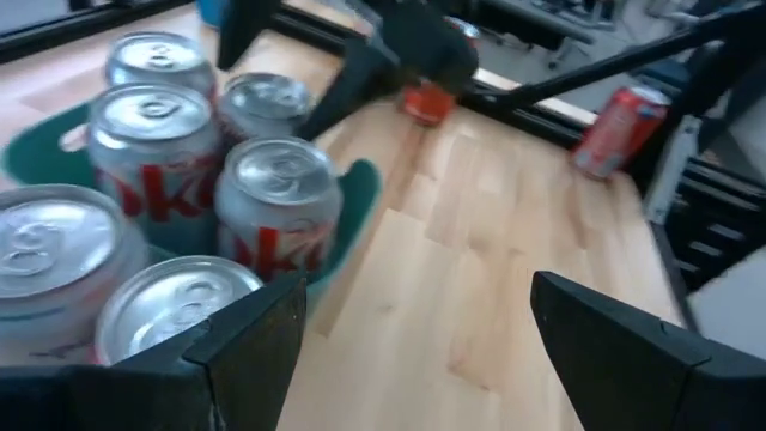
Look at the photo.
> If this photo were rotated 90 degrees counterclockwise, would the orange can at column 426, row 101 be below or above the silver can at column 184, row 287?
above
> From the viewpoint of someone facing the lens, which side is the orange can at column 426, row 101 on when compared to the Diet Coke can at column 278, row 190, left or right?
left
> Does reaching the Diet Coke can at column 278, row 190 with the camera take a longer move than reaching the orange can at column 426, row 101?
no
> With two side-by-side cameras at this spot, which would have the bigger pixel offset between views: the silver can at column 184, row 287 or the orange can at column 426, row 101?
the silver can
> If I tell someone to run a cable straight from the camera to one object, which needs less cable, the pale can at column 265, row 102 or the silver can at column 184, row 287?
the silver can
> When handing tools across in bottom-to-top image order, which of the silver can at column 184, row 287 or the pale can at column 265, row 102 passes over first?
the silver can
